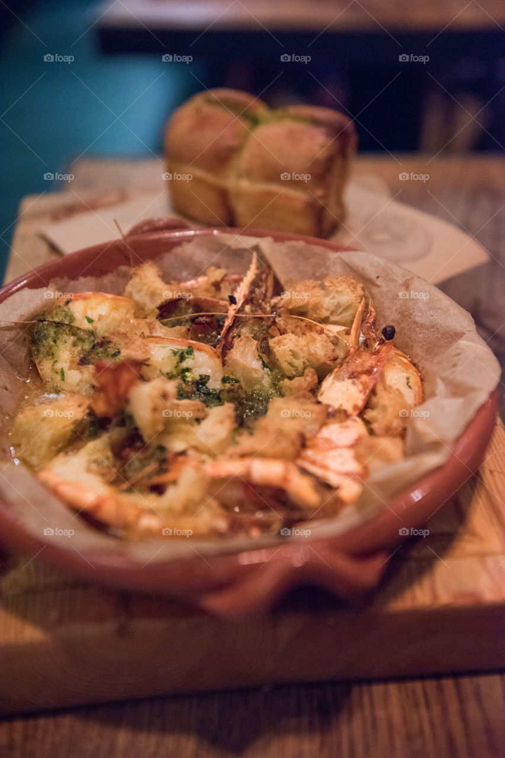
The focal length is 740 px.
1. Can you tell how far the baked bread roll at (259, 162) is from the camera?
45.6 cm
2. What is the true 3D distance from the cooked shrimp at (95, 494) to the baked bread roll at (259, 162)?
26.3 cm
3. Is the separation between the cooked shrimp at (95, 494) and the camera under 50 cm?
Yes
4. How far is it from the spot at pixel (405, 510) over to the spot at pixel (92, 166)?
43.1 cm
5. Which is closest to the camera between the spot at pixel (405, 510) and the spot at pixel (92, 166)?
The spot at pixel (405, 510)
6. Kindly provide the distance between the spot at pixel (218, 448) and the spot at pixel (200, 420).
1.7 cm
7. Give me the range from the camera to the spot at pixel (200, 420).
30.4 cm
